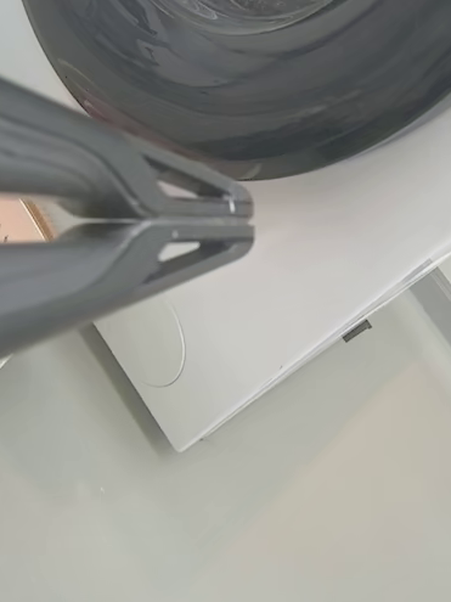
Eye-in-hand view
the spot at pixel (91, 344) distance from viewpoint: 64 cm.
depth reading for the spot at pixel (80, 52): 46 cm.
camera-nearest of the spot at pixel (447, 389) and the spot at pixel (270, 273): The spot at pixel (270, 273).
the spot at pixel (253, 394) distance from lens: 51 cm.
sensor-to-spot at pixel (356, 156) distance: 38 cm.
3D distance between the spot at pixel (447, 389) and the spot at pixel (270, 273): 68 cm.
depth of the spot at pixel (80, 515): 54 cm.
